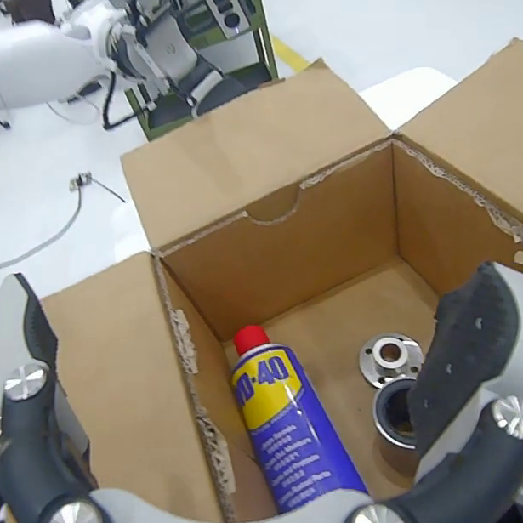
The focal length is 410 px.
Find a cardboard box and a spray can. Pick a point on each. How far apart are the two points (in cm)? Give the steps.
Cardboard box: pixel (283, 210), depth: about 35.5 cm
Spray can: pixel (303, 457), depth: about 28.4 cm
Offset in the image plane: about 18.2 cm
Depth offset = 35.5 - 28.4 = 7.1 cm
Total distance = sqrt(offset in the image plane^2 + depth offset^2) = sqrt(18.2^2 + 7.1^2) = 19.5 cm
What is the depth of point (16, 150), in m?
2.650
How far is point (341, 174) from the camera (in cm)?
34.6
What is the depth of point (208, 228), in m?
0.347
